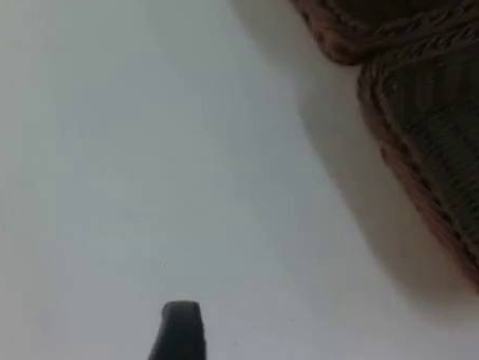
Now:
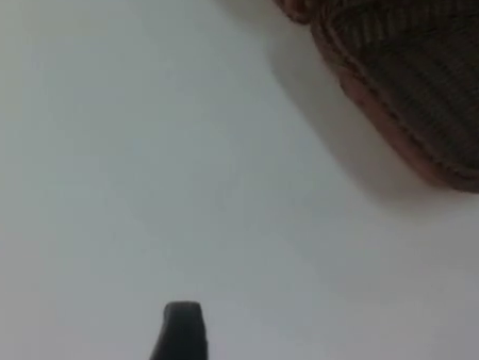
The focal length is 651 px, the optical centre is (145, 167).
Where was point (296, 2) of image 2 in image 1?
[340, 48]
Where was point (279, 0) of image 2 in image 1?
[318, 35]
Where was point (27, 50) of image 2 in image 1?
[20, 74]
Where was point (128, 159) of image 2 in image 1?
[131, 225]
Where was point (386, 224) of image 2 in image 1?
[422, 330]
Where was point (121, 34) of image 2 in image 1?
[132, 60]
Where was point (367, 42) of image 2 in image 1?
[417, 100]
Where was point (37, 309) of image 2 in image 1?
out of view
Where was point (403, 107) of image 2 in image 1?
[452, 184]
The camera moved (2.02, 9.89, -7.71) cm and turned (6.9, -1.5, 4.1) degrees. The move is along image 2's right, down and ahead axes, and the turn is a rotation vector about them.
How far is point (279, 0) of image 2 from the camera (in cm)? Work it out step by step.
Same point in image 1: (318, 35)
Lens distortion: small
Corrected for the turn = (318, 35) rotated by (-6.9, 1.5, -4.1) degrees = (326, 102)
Shift in y = 102 - 0 = 102 px
Pixels from centre = 102 - 167 = -65 px
Depth = (focal length * move down - pixels from centre * move ahead) / shift = (651 * 9.89 - (-65) * (-7.71)) / 102 = (6438.39 - 501.15) / 102 = 5937.24 / 102 = 58.2 cm
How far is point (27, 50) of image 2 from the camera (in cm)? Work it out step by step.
Same point in image 1: (20, 74)
Lens distortion: small
Corrected for the turn = (20, 74) rotated by (-6.9, 1.5, -4.1) degrees = (35, 162)
Shift in y = 162 - 50 = 112 px
Pixels from centre = 162 - 167 = -5 px
Depth = (focal length * move down - pixels from centre * move ahead) / shift = (651 * 9.89 - (-5) * (-7.71)) / 112 = (6438.39 - 38.55) / 112 = 6399.84 / 112 = 57.1 cm
